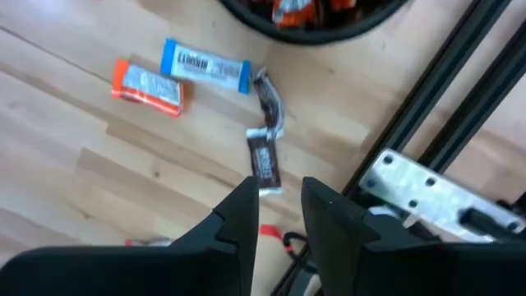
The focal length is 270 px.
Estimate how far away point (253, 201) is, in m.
0.084
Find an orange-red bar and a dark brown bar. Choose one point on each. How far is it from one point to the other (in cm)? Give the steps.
Orange-red bar: pixel (148, 84), depth ≈ 27.6 cm
Dark brown bar: pixel (265, 164), depth ≈ 30.0 cm
Offset in the image plane ≈ 14.8 cm
Depth offset = 30.0 − 27.6 = 2.4 cm
Total distance = √(offset in the image plane² + depth offset²) = √(14.8² + 2.4²) = 15.0 cm
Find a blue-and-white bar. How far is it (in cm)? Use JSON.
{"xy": [205, 66], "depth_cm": 26.6}
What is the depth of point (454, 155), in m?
0.283
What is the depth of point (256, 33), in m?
0.268
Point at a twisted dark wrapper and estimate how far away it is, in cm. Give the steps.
Location: (269, 99)
Opposite edges: (261, 70), (280, 136)
Size in pixels = √((280 − 261)² + (136 − 70)²) = 69 px
Physical size ≈ 7.1 cm
Distance = focal length × physical size / size in pixels = 270 × 7.1 / 69 = 27.8 cm
